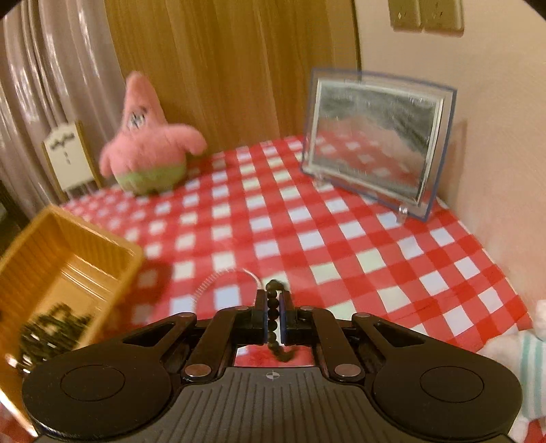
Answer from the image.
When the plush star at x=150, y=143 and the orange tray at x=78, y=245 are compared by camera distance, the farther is the plush star.
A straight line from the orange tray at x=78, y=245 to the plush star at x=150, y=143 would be 21.6 cm long.
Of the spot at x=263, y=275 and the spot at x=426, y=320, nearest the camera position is the spot at x=426, y=320.
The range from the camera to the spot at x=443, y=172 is 31.0 cm.
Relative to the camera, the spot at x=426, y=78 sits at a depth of 27.1 cm.
